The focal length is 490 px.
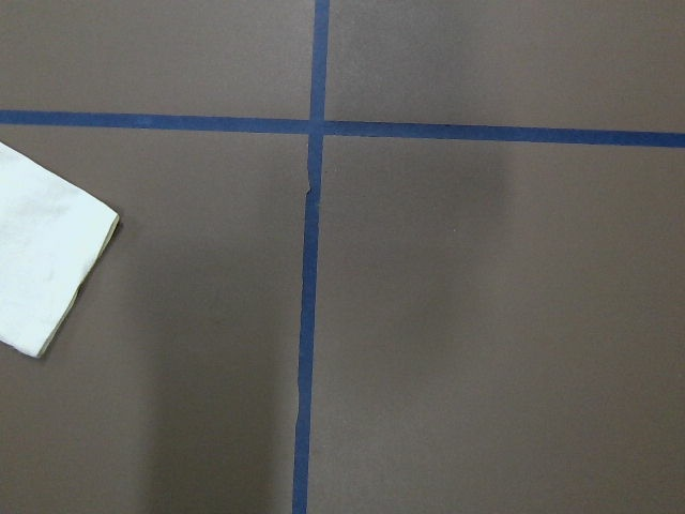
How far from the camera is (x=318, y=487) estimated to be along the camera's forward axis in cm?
34.1

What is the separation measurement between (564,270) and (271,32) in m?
0.261

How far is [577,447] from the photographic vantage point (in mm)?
339

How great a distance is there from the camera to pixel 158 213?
13.60 inches

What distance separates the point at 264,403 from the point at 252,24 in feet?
0.866

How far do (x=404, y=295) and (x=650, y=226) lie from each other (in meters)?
0.175

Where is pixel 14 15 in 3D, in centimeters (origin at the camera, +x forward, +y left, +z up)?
(34.9, 23.4, 17.0)

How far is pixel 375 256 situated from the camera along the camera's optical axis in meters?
0.342

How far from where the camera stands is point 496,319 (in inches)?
13.41

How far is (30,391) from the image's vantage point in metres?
0.346

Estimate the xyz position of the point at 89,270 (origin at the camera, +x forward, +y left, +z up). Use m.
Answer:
(0.345, 0.178, -0.010)

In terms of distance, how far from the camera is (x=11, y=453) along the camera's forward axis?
345 mm

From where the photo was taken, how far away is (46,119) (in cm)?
34.8

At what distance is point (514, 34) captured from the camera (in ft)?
1.122

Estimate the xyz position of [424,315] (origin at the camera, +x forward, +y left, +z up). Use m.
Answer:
(0.341, -0.056, -0.041)

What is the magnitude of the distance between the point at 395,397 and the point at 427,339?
0.150ft

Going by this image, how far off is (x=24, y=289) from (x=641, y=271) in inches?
16.85

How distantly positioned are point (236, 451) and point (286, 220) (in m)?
0.164
